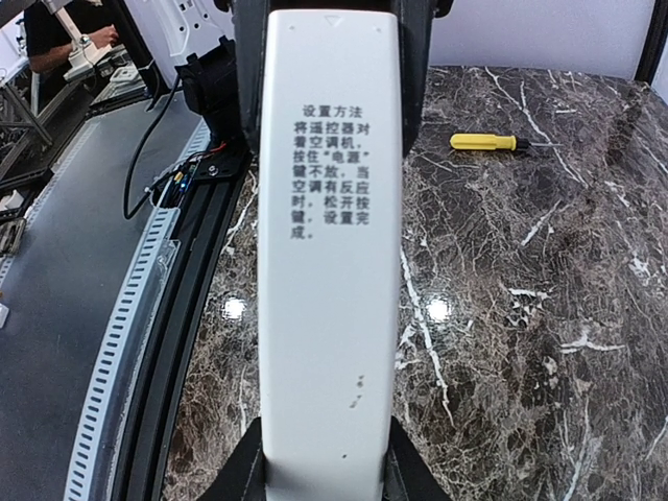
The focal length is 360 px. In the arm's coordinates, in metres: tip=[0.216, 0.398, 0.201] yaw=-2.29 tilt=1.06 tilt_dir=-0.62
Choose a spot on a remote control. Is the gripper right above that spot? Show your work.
Remote control: pixel (328, 261)
Spot straight below the gripper: (325, 432)
Offset right in the image ≈ 0.009 m
Offset up in the image ≈ 0.026 m
Image right, in the arm's axes = (cos(yaw), sin(yaw)) = (cos(-2.29), sin(-2.29)) = (-0.659, -0.752)
Image up, in the arm's axes = (-sin(yaw), cos(yaw)) = (0.752, -0.659)
Move = offset right × image right + offset up × image up = 0.009 × (-0.659, -0.752) + 0.026 × (0.752, -0.659) = (0.014, -0.024) m
Goal = tip + move = (0.216, 0.398) + (0.014, -0.024) = (0.230, 0.374) m
Distance to move = √(0.014² + (-0.024)²) = 0.028 m
Lined up (within 0.02 m)? 0.028 ≥ 0.02, so no
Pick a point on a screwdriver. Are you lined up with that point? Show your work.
Screwdriver: pixel (486, 140)
Spot straight below the gripper: (325, 432)
Offset right in the image ≈ 0.168 m
Offset up in the image ≈ 0.318 m
Image right, in the arm's axes = (cos(yaw), sin(yaw)) = (cos(-2.29), sin(-2.29)) = (-0.659, -0.752)
Image up, in the arm's axes = (-sin(yaw), cos(yaw)) = (0.752, -0.659)
Move = offset right × image right + offset up × image up = 0.168 × (-0.659, -0.752) + 0.318 × (0.752, -0.659) = (0.128, -0.336) m
Goal = tip + move = (0.216, 0.398) + (0.128, -0.336) = (0.344, 0.062) m
Distance to move = √(0.128² + (-0.336)²) = 0.360 m
Lined up (within 0.02 m)? 0.360 ≥ 0.02, so no
